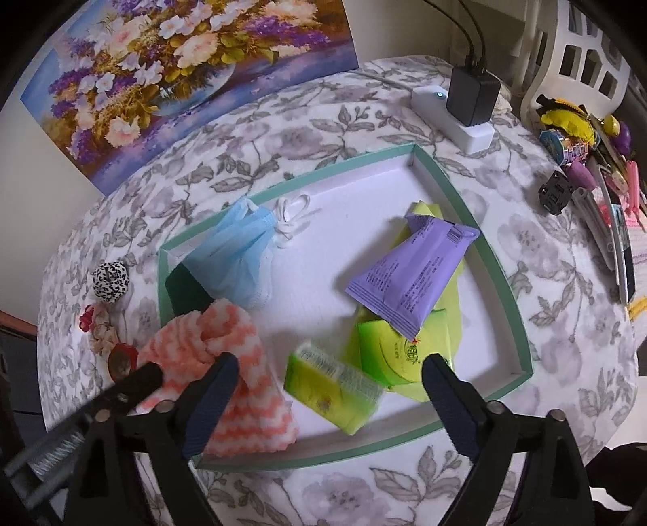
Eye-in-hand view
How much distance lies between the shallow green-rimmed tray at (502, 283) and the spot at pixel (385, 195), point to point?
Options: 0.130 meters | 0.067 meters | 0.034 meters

0.130 meters

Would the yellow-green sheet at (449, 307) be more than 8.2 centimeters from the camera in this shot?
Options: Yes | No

Yes

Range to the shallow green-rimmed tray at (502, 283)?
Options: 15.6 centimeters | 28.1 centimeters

15.6 centimeters

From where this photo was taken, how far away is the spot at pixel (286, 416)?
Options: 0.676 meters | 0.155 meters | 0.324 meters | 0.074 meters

0.155 meters

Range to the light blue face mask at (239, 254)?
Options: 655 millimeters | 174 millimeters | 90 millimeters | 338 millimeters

174 millimeters

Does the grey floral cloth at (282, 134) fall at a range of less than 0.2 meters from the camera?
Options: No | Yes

No

